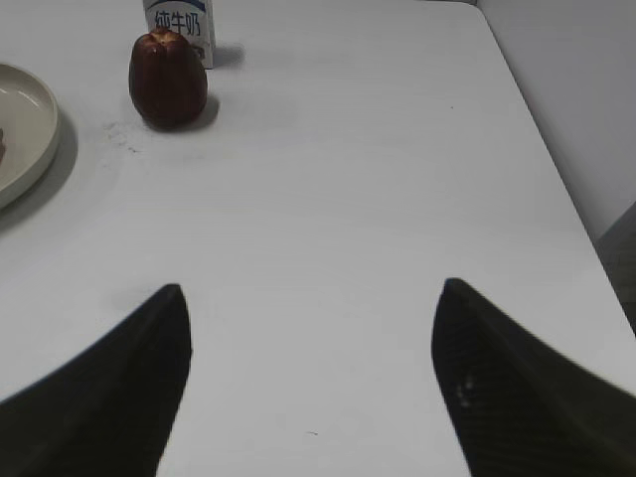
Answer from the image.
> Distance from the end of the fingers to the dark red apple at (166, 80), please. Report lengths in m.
0.359 m
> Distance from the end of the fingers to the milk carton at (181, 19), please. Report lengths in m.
0.438 m
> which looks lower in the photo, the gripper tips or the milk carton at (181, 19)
the gripper tips
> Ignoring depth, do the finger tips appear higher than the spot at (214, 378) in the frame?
yes
